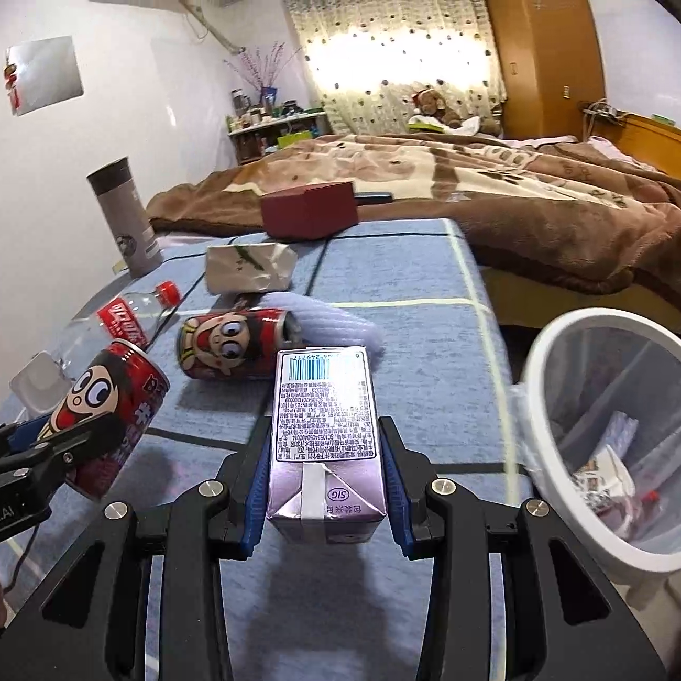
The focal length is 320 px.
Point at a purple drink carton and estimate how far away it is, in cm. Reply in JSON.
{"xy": [327, 481], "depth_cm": 9.1}
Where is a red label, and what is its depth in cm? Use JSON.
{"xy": [118, 318], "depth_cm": 26.6}
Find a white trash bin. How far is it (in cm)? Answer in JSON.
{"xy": [597, 362], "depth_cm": 23.7}
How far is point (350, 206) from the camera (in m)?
0.419
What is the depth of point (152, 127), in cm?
127.3
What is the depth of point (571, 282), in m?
0.493
